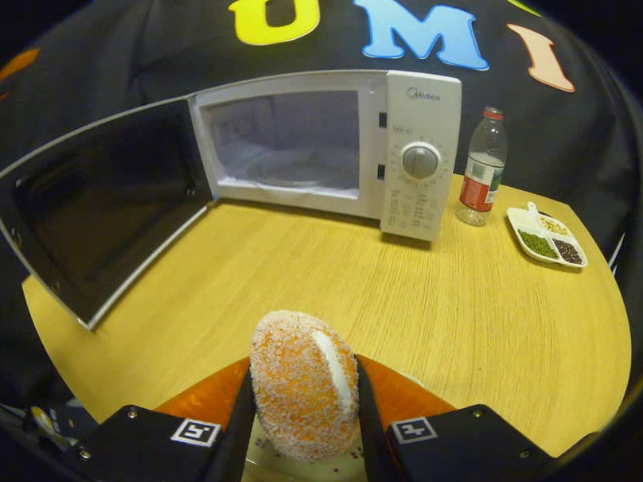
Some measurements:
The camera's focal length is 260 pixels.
Input: Depth of the spot at pixel column 145, row 93 from the viewer?
Output: 60.6 cm.
Input: For the orange sugar-crusted oval bun at column 305, row 384 and the spot at pixel column 514, row 216, which is farther from the camera?
Output: The spot at pixel column 514, row 216.
Input: How much is the distance from the spot at pixel column 89, row 200 to the orange sugar-crusted oval bun at column 305, row 384?
Output: 30.9 cm.
Input: Who's farther from the camera here, the spot at pixel column 317, row 390 or the spot at pixel column 116, row 325?
Output: The spot at pixel column 116, row 325.
Input: For this image, determine the depth of the spot at pixel column 89, row 200.
Output: 20.0 cm.
Input: Give me the range from the camera to the spot at pixel column 282, row 433.
Output: 8.5 cm.
